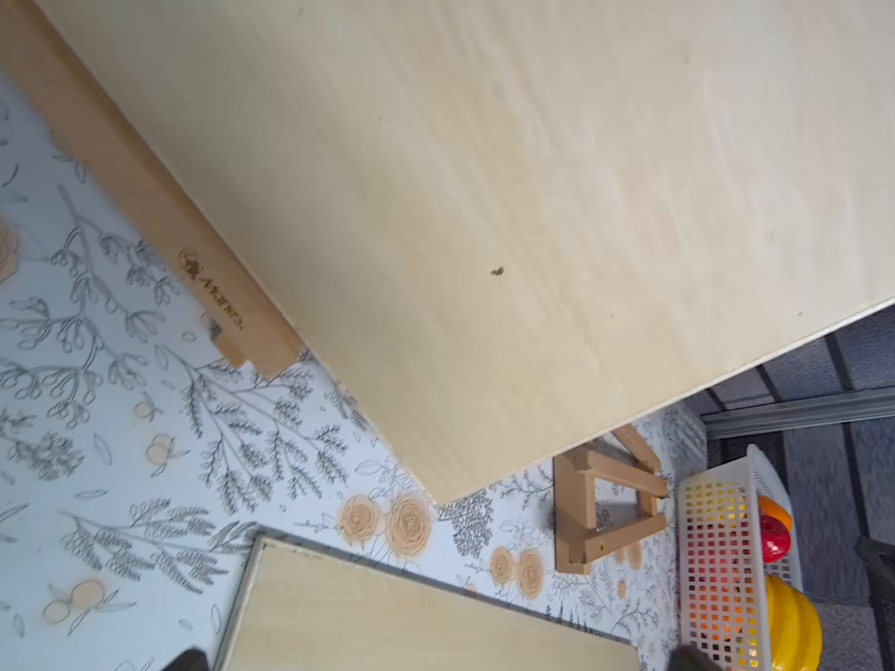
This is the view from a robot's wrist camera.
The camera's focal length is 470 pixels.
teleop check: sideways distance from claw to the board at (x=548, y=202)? My estimate is 5 centimetres right.
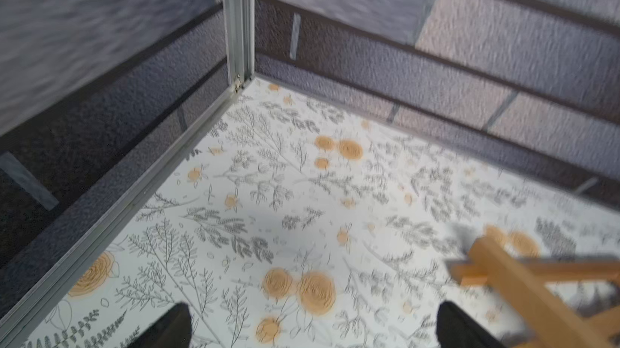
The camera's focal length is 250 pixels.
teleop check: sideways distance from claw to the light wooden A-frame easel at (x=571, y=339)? My estimate is 23 centimetres right.
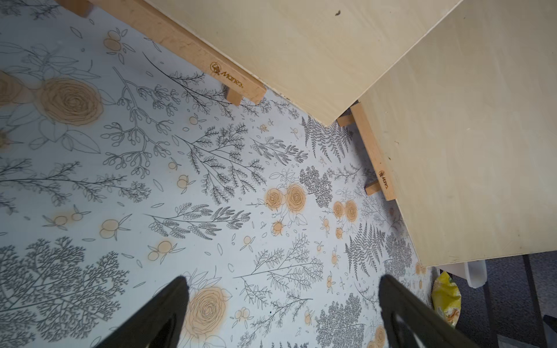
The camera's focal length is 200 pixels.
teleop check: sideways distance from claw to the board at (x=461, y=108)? My estimate is 29 centimetres right.
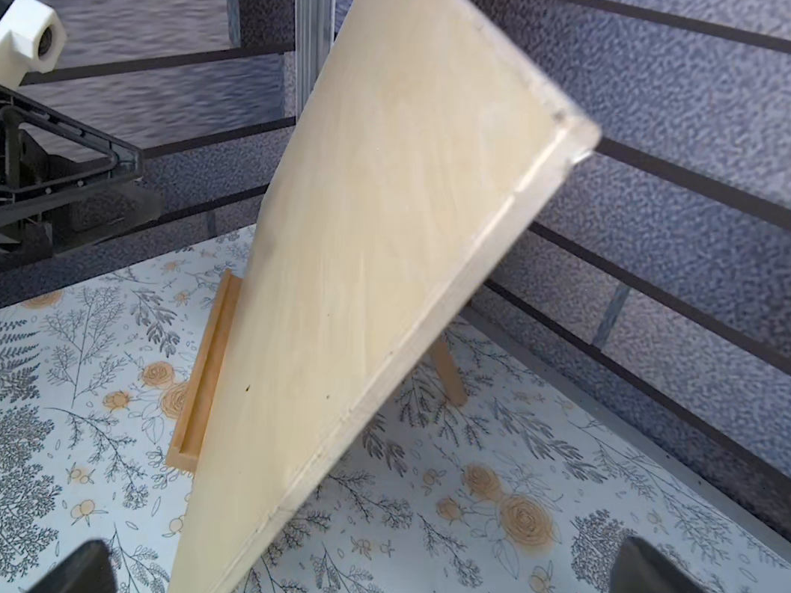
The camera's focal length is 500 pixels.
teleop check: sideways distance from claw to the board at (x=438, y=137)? My estimate is 2 centimetres right.
